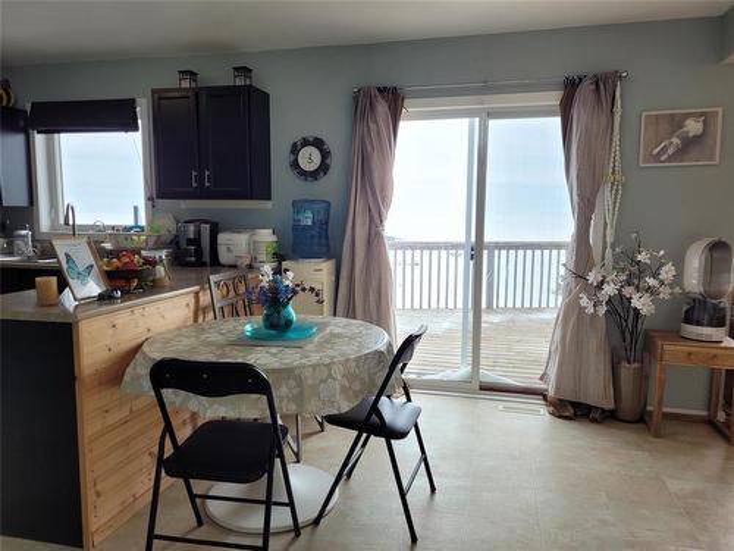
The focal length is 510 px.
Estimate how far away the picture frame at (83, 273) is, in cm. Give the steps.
Opposite edges: (70, 237), (94, 299)
Real size ≈ 28.6 cm
Size in pixels = sqrt((94 - 70)^2 + (299 - 237)^2) = 66 px
Distance = focal length * real size / size in pixels = 510 * 28.6 / 66 = 221.0 cm
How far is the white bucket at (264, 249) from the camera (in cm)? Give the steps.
Opposite edges: (259, 229), (259, 265)
Real size ≈ 26.4 cm
Size in pixels = 265 - 229 = 36 px
Distance = focal length * real size / size in pixels = 510 * 26.4 / 36 = 374.0 cm
